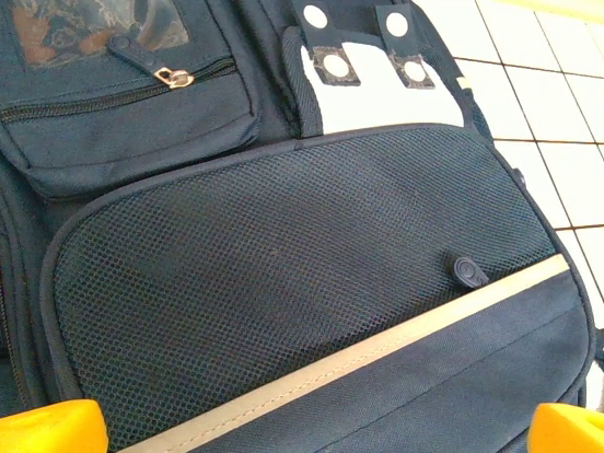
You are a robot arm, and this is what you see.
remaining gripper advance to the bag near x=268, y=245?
3.8 in

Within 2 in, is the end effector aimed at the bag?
yes

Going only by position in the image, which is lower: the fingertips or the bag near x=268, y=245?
the fingertips

